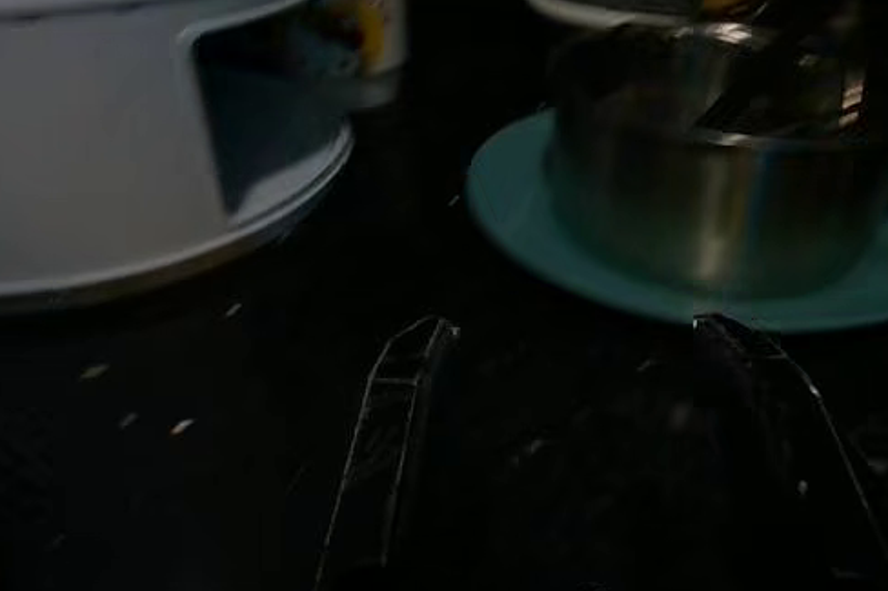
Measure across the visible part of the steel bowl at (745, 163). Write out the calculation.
Real size ≈ 12.9 cm
Edge pixels: (557, 116), (886, 198)
Size in pixels = sqrt((886 - 557)^2 + (198 - 116)^2) = 339 px
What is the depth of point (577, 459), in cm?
21.0
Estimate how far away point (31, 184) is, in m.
0.24
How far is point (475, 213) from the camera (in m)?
0.31
